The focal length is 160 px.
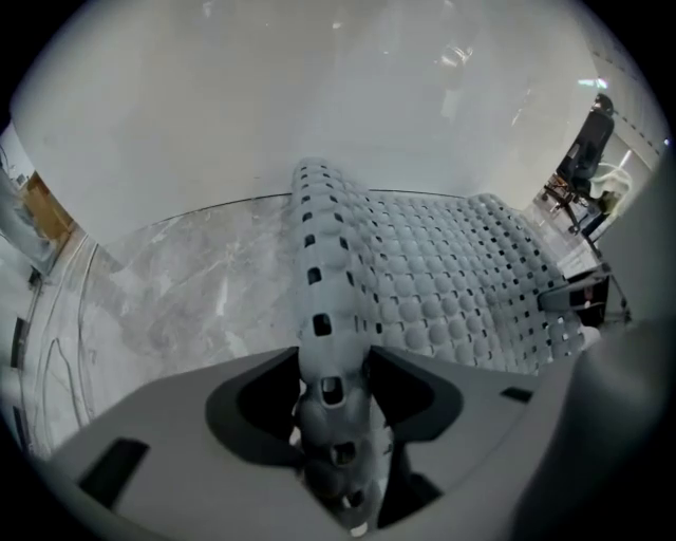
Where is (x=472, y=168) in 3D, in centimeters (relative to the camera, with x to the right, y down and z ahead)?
(28.3, -21.2, 23.8)

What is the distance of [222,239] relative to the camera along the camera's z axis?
18.9 cm

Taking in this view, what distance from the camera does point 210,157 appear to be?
0.16 meters

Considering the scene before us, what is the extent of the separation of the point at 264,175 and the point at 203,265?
0.16m

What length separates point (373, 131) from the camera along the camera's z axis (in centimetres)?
18.3

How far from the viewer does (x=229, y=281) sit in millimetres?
160

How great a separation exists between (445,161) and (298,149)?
25.9 centimetres

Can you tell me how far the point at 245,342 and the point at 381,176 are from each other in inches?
12.10

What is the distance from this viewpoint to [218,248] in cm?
18.1

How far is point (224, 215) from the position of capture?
213 mm

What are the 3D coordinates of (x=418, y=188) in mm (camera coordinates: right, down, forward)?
(163, -162, 276)

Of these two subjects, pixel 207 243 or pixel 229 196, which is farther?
pixel 229 196

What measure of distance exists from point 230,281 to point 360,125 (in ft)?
0.86

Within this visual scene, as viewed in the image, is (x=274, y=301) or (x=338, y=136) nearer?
(x=274, y=301)

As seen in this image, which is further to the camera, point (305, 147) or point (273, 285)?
point (305, 147)

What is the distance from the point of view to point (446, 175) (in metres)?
0.25

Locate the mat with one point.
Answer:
[327, 308]

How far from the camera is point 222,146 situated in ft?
0.52
